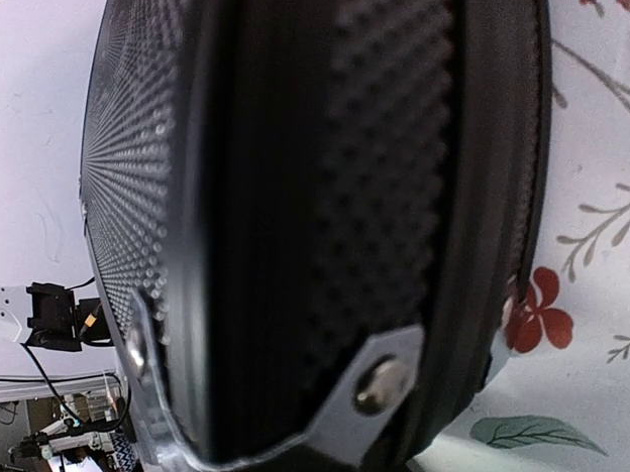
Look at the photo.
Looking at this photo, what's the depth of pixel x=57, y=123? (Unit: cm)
About 48.6 centimeters
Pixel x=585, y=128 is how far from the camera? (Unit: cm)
About 4.7 centimeters
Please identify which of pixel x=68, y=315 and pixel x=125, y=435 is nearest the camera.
Pixel x=68, y=315
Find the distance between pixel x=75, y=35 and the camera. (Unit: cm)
About 45.8 centimeters
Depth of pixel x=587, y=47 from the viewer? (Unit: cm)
About 4.4 centimeters
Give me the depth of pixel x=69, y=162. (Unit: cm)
About 51.9 centimeters
